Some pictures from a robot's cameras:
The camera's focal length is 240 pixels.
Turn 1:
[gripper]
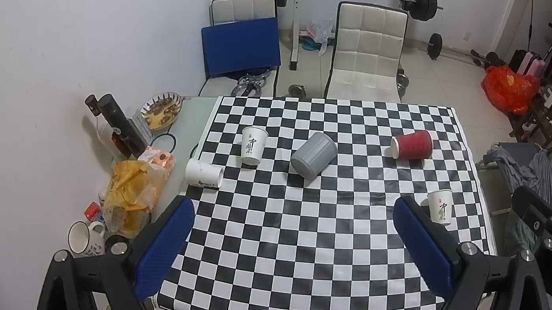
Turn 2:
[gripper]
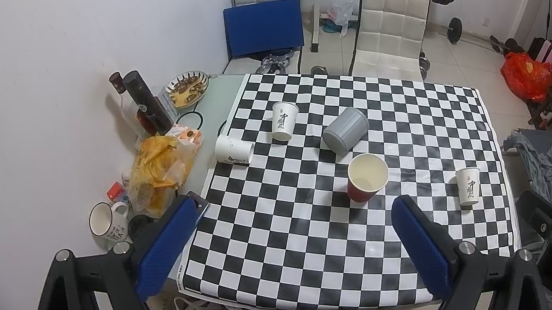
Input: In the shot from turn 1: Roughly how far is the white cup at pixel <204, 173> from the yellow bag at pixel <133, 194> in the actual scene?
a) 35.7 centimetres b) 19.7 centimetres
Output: b
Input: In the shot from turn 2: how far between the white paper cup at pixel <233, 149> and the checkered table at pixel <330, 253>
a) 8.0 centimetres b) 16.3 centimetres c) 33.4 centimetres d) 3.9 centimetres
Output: c
